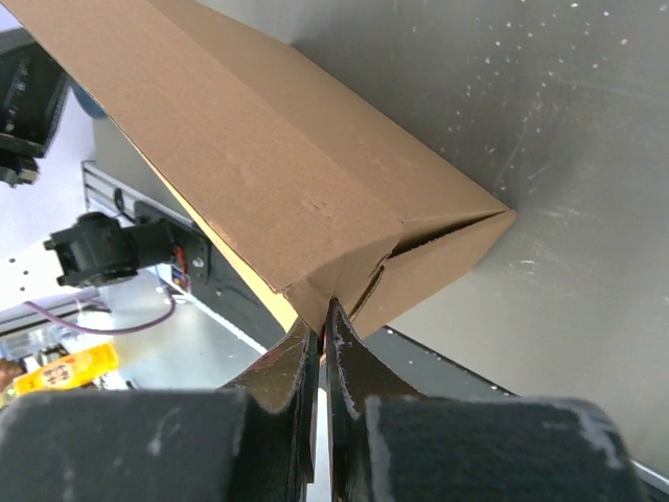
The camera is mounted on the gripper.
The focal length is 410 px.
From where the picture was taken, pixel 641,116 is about 23.4 centimetres away.
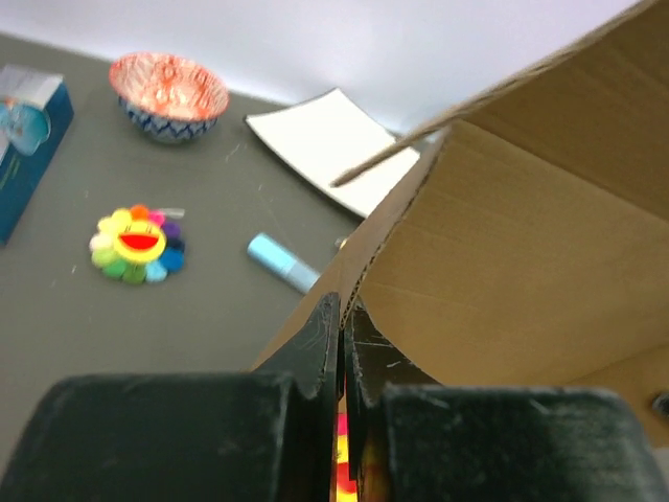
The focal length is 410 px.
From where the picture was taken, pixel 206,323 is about 32.9 centimetres away.
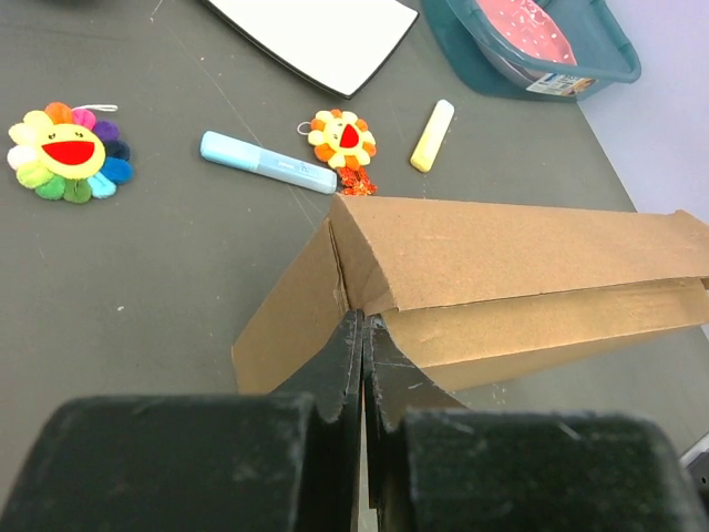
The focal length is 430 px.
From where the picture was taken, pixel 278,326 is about 21.9 centimetres away.
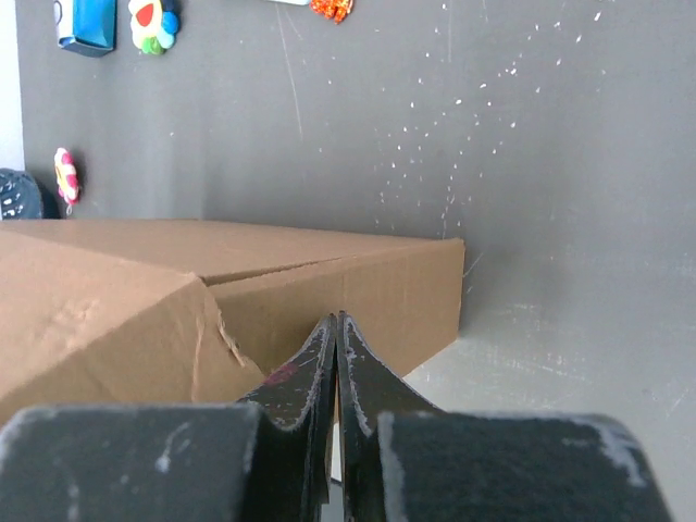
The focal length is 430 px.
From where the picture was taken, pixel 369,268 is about 16.8 centimetres away.
